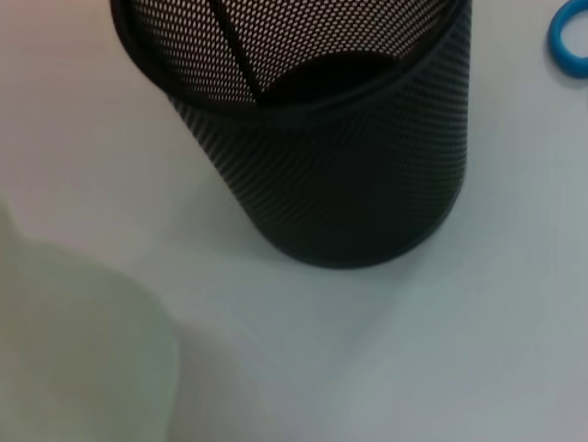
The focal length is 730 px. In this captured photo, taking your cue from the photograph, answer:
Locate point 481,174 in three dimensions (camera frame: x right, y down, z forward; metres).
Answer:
(0.063, -0.016, 0.244)

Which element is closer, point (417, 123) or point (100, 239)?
point (417, 123)

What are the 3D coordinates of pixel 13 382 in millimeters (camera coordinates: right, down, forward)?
(-92, 53, 245)

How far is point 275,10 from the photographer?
23.5 cm

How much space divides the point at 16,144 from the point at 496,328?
0.192 m

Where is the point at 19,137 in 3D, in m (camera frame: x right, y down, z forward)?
(-0.107, -0.033, 0.289)

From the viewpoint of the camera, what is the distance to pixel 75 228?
0.882ft

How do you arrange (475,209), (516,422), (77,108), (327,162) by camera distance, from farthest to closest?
(77,108) > (475,209) > (516,422) > (327,162)

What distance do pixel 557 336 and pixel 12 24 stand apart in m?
0.248

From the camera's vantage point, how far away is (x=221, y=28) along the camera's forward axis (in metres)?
0.221

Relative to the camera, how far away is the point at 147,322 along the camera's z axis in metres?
0.193

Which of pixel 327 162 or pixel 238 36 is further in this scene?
pixel 238 36

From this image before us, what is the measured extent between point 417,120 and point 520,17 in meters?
0.114

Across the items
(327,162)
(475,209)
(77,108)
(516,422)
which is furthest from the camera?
(77,108)

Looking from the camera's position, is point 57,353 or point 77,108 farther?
point 77,108

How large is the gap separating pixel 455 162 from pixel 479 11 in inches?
3.05

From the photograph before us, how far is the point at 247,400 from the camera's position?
0.233 metres

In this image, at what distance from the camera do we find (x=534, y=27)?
0.260 meters

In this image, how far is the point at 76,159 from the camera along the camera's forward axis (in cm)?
28.0

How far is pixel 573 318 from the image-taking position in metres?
0.221

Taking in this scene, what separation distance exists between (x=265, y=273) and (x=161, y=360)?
0.217 ft

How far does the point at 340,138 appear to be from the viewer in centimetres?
16.4
